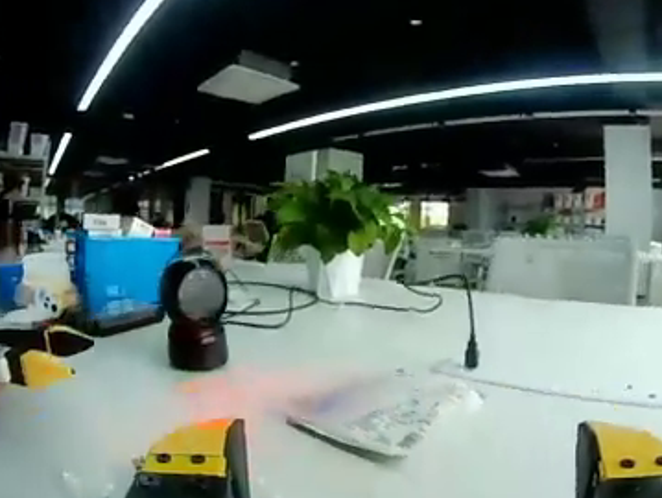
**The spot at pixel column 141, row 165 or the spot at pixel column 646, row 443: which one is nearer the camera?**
the spot at pixel column 646, row 443

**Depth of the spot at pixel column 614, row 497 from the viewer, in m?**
0.05 m

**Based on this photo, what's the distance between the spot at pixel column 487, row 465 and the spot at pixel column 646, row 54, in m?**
3.97 m

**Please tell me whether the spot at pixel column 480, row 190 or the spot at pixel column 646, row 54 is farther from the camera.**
the spot at pixel column 480, row 190

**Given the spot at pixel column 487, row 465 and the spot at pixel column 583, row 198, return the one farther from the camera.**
the spot at pixel column 583, row 198

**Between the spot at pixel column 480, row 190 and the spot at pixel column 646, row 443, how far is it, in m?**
5.26 m

